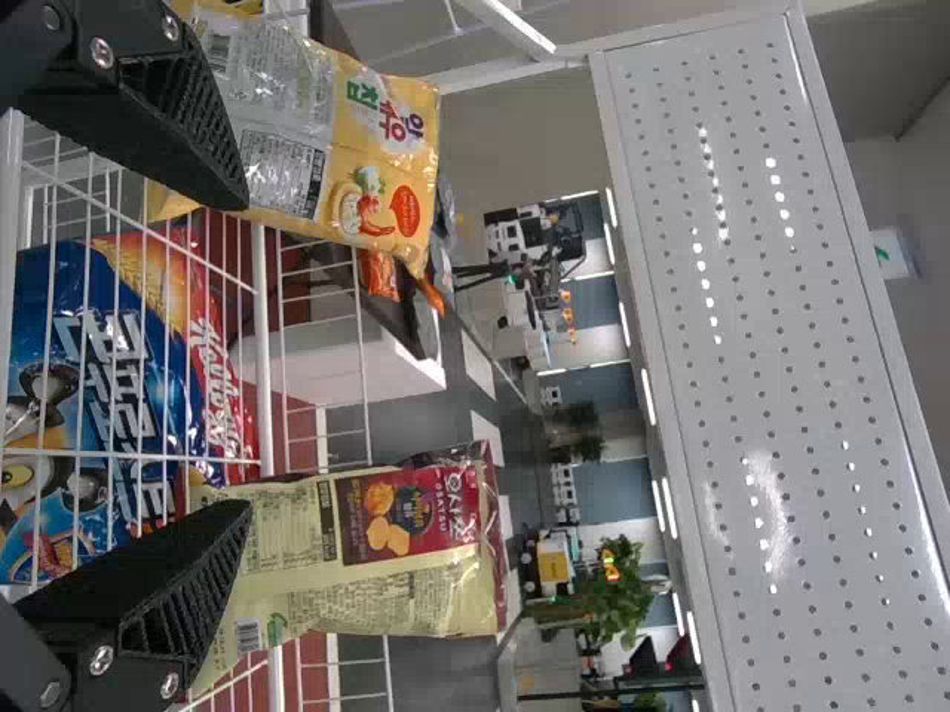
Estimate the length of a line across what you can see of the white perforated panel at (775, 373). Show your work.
Actual size ≈ 18.5 cm
Edge pixels: (655, 396), (901, 350)
Size in pixels = √((901 - 655)² + (396 - 350)²) = 250 px
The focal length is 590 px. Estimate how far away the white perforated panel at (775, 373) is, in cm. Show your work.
Distance from the camera = focal length × actual size / size in pixels = 590 × 18.5 / 250 = 43.7 cm
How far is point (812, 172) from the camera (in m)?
0.468
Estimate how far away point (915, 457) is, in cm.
42.2
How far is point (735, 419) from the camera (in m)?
0.446
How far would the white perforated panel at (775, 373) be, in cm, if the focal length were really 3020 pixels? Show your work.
Distance from the camera = focal length × actual size / size in pixels = 3020 × 18.5 / 250 = 223.5 cm
